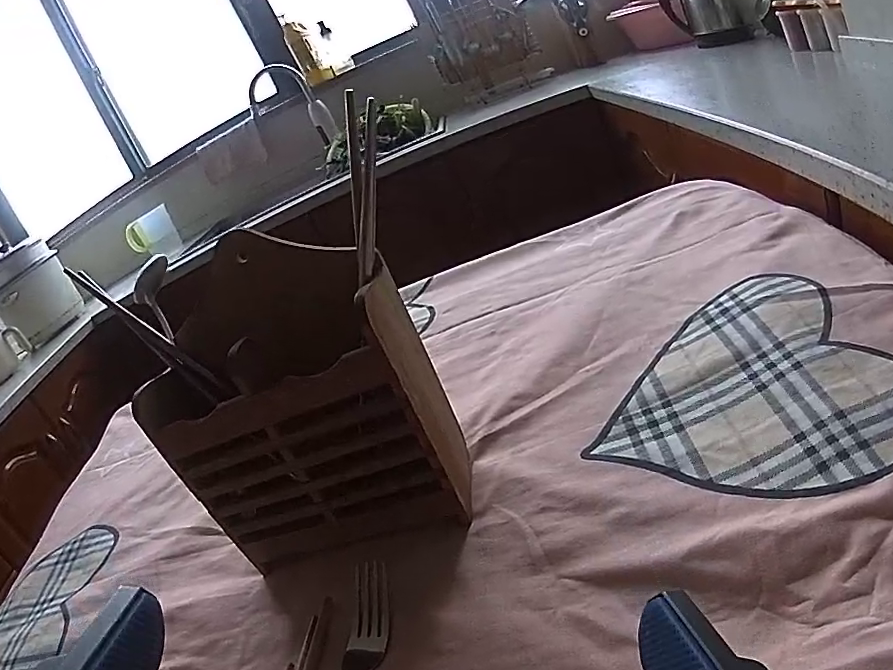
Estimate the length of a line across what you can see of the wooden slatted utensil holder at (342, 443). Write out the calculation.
Physical span ≈ 18.4 cm
Opposite edges: (217, 247), (352, 541)
Span in pixels = sqrt((352 - 217)^2 + (541 - 247)^2) = 324 px
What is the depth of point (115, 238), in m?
2.010
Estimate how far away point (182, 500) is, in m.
0.499
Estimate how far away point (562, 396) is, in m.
0.382
